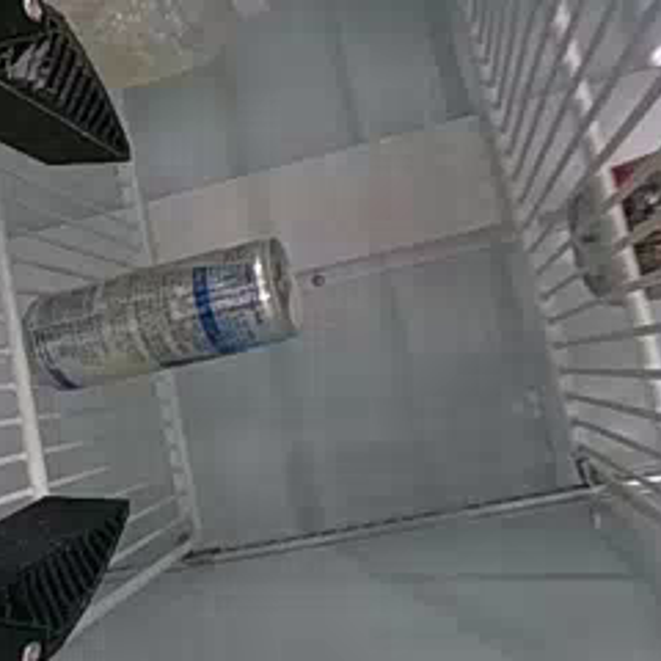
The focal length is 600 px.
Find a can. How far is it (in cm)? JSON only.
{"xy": [207, 307], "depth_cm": 28.1}
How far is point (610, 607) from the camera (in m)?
0.218
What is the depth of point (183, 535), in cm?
43.1
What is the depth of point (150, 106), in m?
0.494
